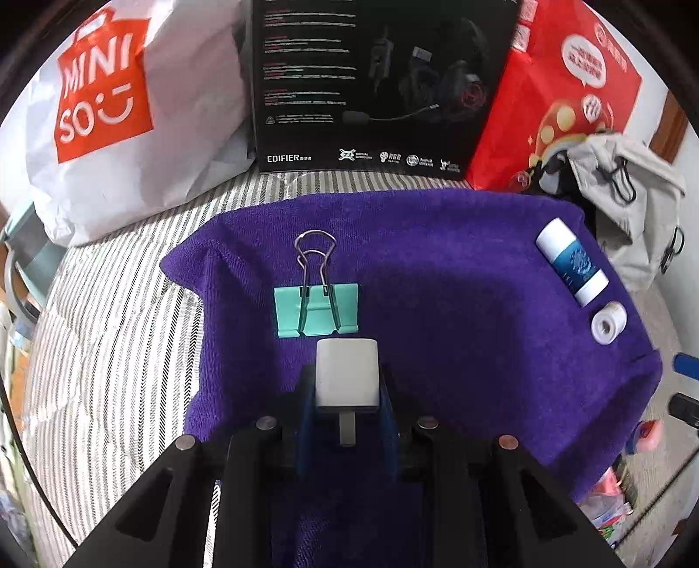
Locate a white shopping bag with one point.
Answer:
[113,113]

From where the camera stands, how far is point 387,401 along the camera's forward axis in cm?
9.0

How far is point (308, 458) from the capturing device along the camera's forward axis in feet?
0.243

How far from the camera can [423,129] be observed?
19.6cm

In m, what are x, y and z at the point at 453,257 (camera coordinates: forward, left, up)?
(0.176, -0.076, 0.032)

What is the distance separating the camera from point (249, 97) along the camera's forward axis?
0.523ft

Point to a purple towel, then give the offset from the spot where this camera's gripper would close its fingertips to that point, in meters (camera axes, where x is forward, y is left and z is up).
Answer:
[458,271], offset (0.041, -0.078, 0.057)

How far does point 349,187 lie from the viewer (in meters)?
0.220

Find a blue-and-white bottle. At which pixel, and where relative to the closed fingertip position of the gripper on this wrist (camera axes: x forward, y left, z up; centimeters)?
[571,266], offset (3.3, -18.9, 6.5)

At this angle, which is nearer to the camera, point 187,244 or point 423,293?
point 187,244

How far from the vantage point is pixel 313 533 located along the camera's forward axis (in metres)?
0.082

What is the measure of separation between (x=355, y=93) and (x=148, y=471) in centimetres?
25.2

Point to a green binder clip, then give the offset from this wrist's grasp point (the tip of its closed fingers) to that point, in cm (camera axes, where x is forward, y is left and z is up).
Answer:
(316, 310), offset (0.0, 1.4, 3.1)

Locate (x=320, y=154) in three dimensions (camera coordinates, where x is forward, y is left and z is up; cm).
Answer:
(21.3, 2.2, 13.2)

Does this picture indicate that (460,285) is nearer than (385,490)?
No

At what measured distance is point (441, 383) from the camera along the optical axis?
0.130 meters

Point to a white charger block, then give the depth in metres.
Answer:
(347, 375), 0.104 metres

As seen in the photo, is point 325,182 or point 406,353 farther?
point 325,182

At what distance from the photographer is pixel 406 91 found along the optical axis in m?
0.164

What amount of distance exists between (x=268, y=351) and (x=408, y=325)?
0.076 meters

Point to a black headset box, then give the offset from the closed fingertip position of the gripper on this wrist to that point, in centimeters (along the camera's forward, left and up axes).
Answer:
[375, 87], offset (3.1, -2.4, 20.6)

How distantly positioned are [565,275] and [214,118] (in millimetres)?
308

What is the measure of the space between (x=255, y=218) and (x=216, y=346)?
0.076 meters
